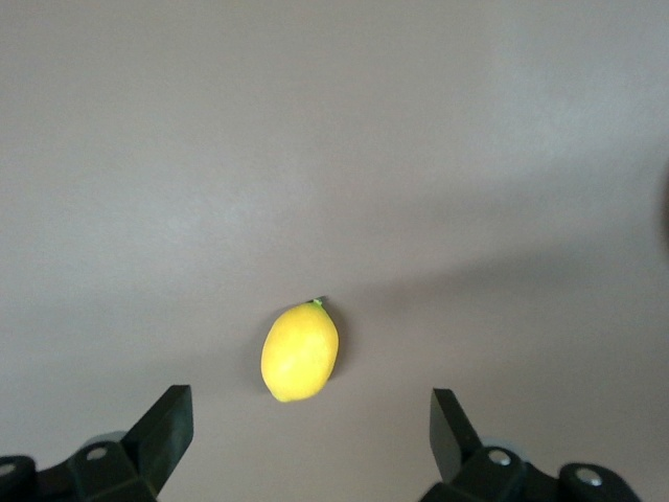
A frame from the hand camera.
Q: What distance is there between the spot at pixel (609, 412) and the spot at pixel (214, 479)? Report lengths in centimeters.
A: 37.8
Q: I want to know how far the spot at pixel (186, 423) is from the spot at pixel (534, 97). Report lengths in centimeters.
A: 36.0
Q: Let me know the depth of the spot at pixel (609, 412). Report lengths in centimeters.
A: 37.5
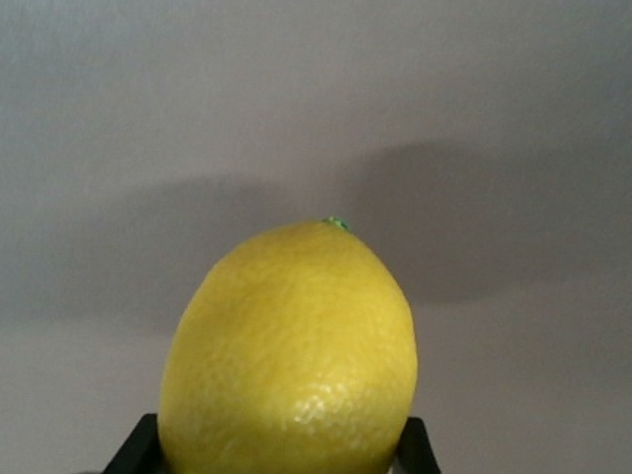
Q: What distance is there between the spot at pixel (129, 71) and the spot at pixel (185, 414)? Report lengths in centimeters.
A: 12.6
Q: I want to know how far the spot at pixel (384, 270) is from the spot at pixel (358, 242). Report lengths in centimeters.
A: 1.1
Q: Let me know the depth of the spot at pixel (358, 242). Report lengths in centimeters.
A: 16.0
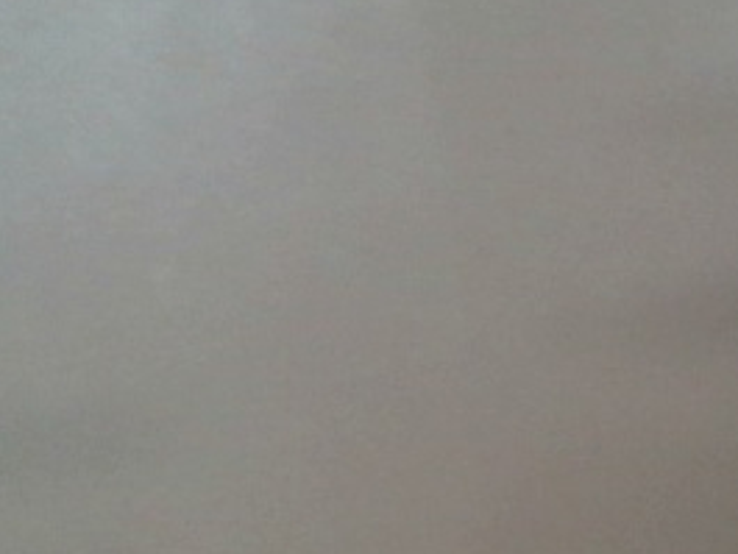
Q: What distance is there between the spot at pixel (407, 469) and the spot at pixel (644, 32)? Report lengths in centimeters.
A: 24.3
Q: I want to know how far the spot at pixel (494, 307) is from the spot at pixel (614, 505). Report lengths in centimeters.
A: 11.9
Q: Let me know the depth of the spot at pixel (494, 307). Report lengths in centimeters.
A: 52.6
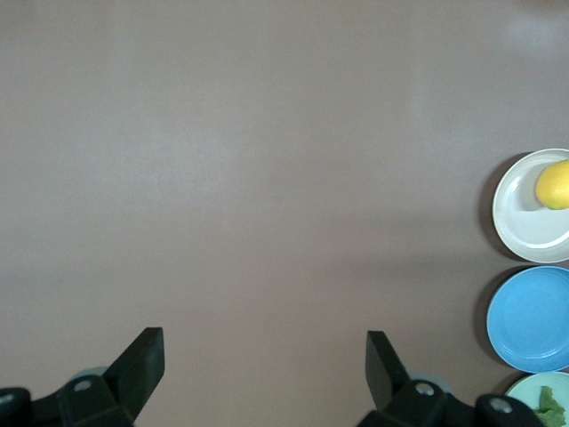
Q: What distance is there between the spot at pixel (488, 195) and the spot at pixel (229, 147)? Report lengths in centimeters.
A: 46.3
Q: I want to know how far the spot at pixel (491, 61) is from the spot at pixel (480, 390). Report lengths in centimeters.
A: 58.8
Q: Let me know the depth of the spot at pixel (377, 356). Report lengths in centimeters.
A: 13.2
